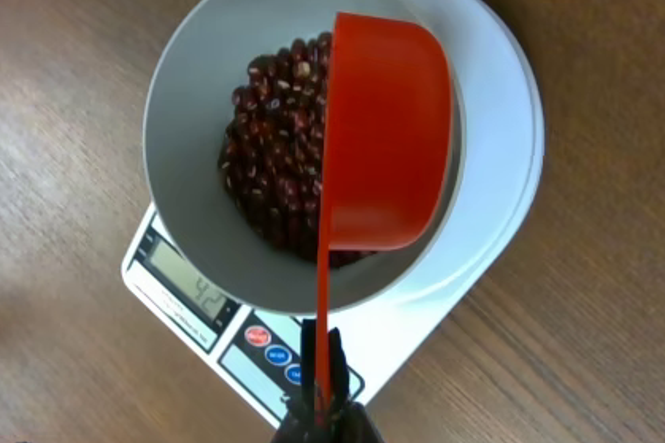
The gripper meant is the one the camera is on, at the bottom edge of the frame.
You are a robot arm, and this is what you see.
Q1. How much more forward travel do the fingers need to be level with the white bowl at (173, 129)? No need to be exact.
A1. 13 centimetres

Q2. pointing at the white bowl at (173, 129): required horizontal and vertical move
No need to be exact.
A2. 7 centimetres left / 2 centimetres up

